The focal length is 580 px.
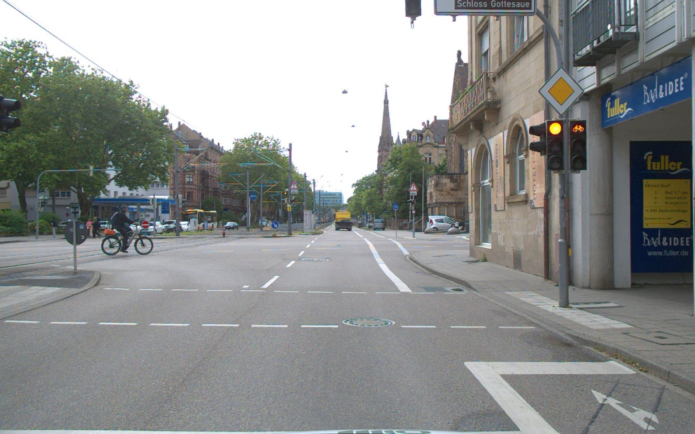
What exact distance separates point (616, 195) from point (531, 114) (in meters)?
3.46

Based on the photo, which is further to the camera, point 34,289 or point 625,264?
point 625,264

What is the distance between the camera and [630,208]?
12278 mm

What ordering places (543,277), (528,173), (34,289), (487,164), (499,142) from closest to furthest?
(34,289) < (543,277) < (528,173) < (499,142) < (487,164)

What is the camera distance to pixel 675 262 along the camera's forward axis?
1235 cm

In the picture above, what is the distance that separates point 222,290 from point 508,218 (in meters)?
8.91

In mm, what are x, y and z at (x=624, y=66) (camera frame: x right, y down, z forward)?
(4922, -2542, 10593)

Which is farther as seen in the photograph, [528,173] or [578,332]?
[528,173]

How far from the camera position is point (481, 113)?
60.6 feet

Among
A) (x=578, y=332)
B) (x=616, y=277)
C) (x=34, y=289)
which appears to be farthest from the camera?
(x=616, y=277)

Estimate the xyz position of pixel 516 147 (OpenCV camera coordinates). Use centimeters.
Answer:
(469, -180, 1675)

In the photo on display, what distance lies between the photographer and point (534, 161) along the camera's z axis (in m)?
14.5

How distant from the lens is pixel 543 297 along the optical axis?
11217mm

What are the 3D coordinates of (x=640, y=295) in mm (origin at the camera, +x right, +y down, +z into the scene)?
(5393, 1462, 10969)

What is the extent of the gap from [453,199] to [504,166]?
182ft

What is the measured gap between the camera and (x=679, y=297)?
10.6 m

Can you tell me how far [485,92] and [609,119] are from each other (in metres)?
6.18

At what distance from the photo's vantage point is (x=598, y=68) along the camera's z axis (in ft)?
37.9

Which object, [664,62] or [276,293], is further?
[276,293]

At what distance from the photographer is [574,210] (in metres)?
12.7

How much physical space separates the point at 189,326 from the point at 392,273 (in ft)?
31.3

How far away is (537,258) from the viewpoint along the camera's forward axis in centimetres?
1455

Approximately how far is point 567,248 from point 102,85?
66433 millimetres
